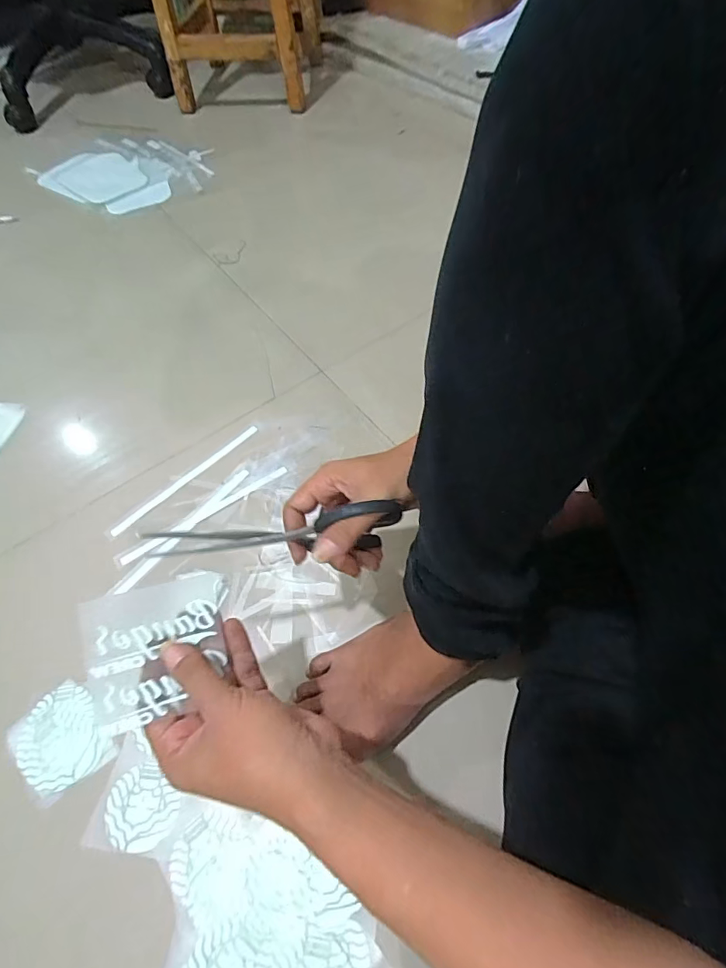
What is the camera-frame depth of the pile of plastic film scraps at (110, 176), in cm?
99.7
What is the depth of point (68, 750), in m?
0.465
